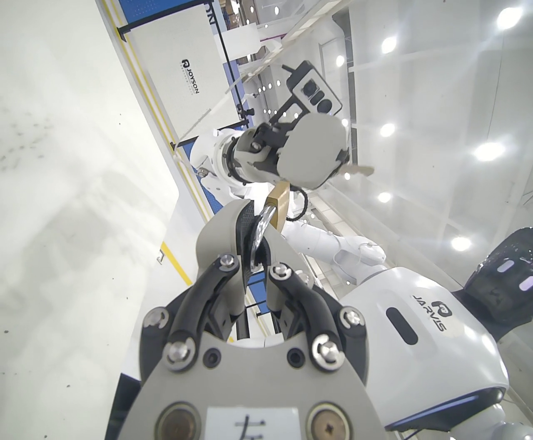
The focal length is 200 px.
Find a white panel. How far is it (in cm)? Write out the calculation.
Position in the image: (183, 83)
Opposite edges: (154, 85), (221, 61)
Apparent size = √((221 − 154)² + (85 − 61)²) = 71 px
Physical size ≈ 94.4 cm
Distance = focal length × physical size / apparent size = 200 × 94.4 / 71 = 265.9 cm
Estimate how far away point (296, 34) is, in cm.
826.5
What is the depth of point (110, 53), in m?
0.454
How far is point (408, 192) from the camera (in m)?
7.093
